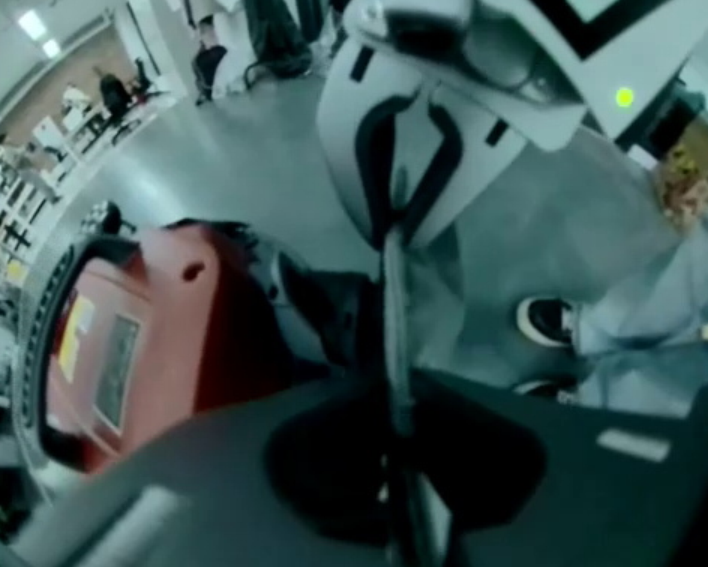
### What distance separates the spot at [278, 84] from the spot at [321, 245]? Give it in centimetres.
150.0 centimetres

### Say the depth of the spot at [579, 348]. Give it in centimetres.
35.9 centimetres

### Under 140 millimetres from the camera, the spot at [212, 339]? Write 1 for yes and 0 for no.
1

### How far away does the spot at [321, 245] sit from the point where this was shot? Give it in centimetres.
63.5 centimetres

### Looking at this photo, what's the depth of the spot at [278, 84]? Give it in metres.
1.251 metres

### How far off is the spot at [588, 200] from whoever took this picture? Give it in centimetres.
55.2 centimetres

